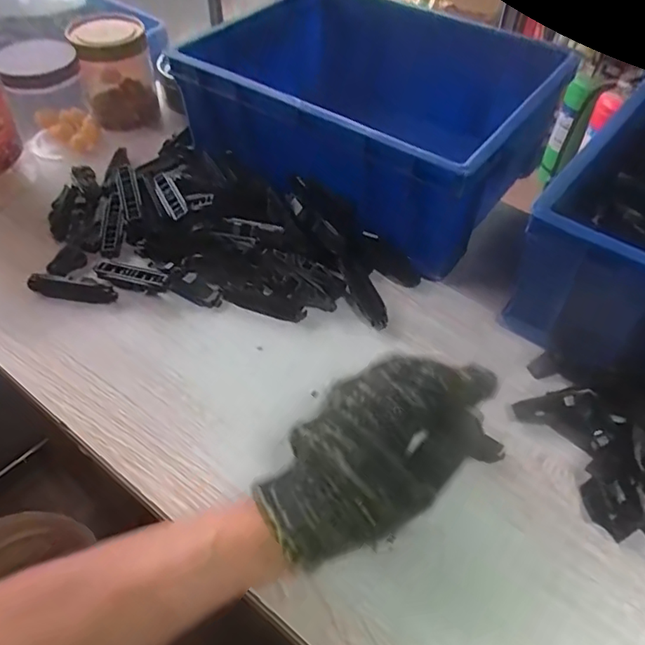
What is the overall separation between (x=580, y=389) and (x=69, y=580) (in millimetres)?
370

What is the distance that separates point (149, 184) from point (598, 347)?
1.455 ft

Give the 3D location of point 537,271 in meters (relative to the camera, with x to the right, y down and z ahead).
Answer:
(0.170, -0.041, 0.440)

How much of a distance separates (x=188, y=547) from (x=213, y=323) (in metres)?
0.217

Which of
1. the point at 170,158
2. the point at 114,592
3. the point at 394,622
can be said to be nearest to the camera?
the point at 114,592

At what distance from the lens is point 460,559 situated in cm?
36.5

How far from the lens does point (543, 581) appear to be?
0.357m

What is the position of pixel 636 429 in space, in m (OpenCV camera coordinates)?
(0.225, 0.077, 0.399)

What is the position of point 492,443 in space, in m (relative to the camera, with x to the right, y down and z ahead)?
(0.124, 0.088, 0.408)

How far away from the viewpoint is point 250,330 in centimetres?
48.6

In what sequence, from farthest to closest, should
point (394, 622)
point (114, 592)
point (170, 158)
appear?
point (170, 158) → point (394, 622) → point (114, 592)

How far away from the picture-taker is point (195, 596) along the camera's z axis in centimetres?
30.9

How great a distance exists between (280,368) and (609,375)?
0.862 ft

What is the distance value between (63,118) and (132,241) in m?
0.270

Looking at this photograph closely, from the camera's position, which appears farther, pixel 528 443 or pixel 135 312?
pixel 135 312

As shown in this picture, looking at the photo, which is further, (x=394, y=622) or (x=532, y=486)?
(x=532, y=486)

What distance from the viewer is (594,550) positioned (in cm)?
36.8

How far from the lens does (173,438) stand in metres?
0.428

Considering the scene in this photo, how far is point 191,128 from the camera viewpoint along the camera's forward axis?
0.621 meters

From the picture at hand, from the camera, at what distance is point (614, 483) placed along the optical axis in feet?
1.277

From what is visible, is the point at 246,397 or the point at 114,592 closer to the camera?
the point at 114,592

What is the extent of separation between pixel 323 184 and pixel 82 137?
1.124ft

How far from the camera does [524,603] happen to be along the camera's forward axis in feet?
1.148
